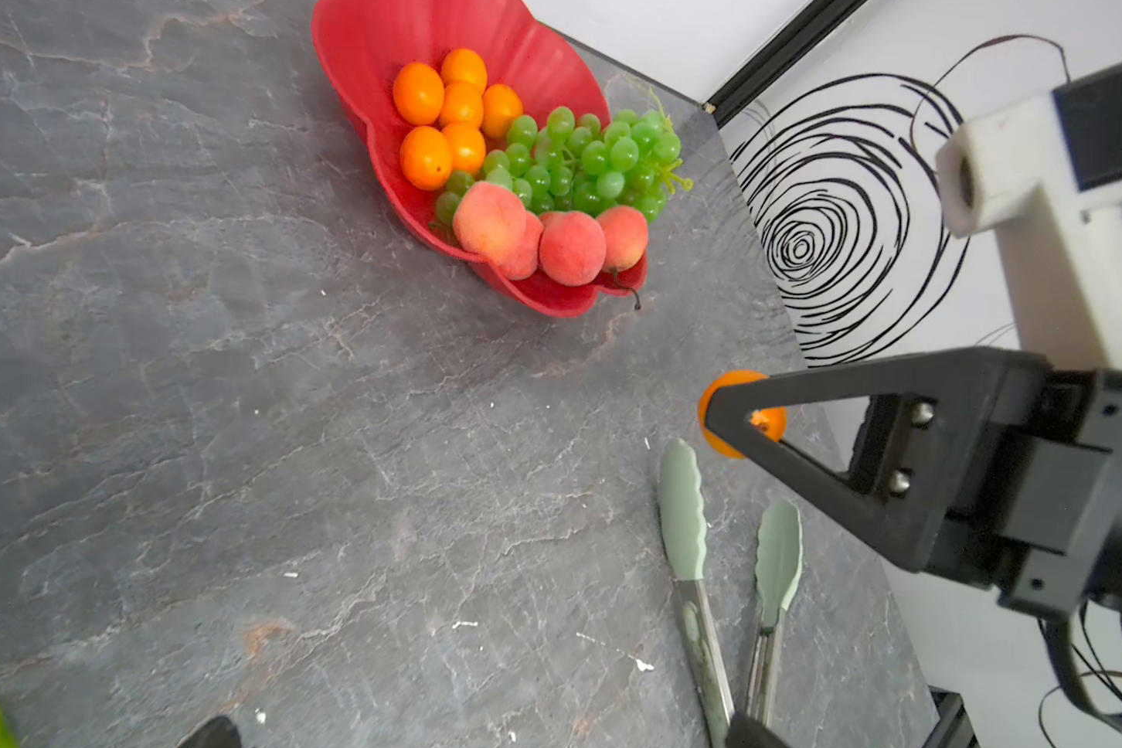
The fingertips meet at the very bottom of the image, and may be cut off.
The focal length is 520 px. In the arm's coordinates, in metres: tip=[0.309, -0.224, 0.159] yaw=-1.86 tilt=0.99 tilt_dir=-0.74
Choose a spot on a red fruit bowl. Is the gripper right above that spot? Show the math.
Red fruit bowl: at (389, 22)
Spot straight below the gripper: (273, 703)
Error right in the image ≈ 0.009 m
Error up in the image ≈ 0.365 m
Image right, in the arm's axes = (cos(yaw), sin(yaw)) = (cos(-1.86), sin(-1.86)) = (-0.285, -0.958)
Image up, in the arm's axes = (-sin(yaw), cos(yaw)) = (0.958, -0.285)
Move = error right × image right + error up × image up = 0.009 × (-0.285, -0.958) + 0.365 × (0.958, -0.285) = (0.347, -0.113) m
New position = tip + move = (0.309, -0.224) + (0.347, -0.113) = (0.656, -0.337) m
Length of the move = √(0.347² + (-0.113)²) = 0.365 m
Lined up (within 0.02 m)? 0.365 ≥ 0.02, so no
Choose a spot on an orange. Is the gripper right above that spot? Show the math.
Orange: at (425, 157)
Spot straight below the gripper: (273, 703)
Error right in the image ≈ 0.040 m
Error up in the image ≈ 0.279 m
Image right, in the arm's axes = (cos(yaw), sin(yaw)) = (cos(-1.86), sin(-1.86)) = (-0.285, -0.958)
Image up, in the arm's axes = (-sin(yaw), cos(yaw)) = (0.958, -0.285)
Move = error right × image right + error up × image up = 0.040 × (-0.285, -0.958) + 0.279 × (0.958, -0.285) = (0.256, -0.118) m
New position = tip + move = (0.309, -0.224) + (0.256, -0.118) = (0.565, -0.342) m
Length of the move = √(0.256² + (-0.118)²) = 0.282 m
Lined up (within 0.02 m)? 0.282 ≥ 0.02, so no
